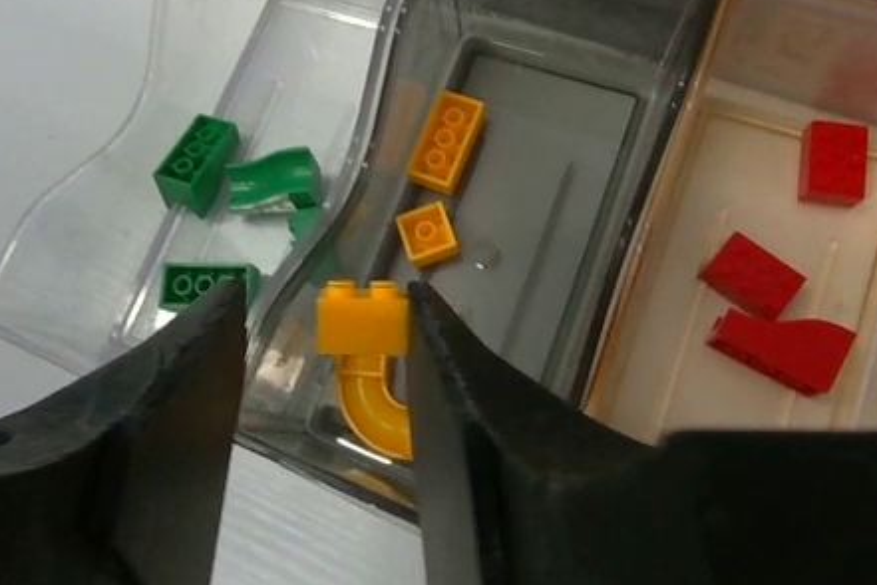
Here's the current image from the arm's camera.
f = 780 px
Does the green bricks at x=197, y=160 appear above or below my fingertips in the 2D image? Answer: above
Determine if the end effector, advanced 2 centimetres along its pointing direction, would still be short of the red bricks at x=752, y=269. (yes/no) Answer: yes
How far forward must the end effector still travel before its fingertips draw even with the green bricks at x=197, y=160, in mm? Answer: approximately 106 millimetres
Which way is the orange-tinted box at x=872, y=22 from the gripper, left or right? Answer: right
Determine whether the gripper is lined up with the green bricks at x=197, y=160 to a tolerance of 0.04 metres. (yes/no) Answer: no
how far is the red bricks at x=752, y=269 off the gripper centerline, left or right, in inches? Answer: 4.9 inches to the right
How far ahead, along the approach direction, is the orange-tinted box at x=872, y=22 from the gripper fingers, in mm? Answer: approximately 83 millimetres
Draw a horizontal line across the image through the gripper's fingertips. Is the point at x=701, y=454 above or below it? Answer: below
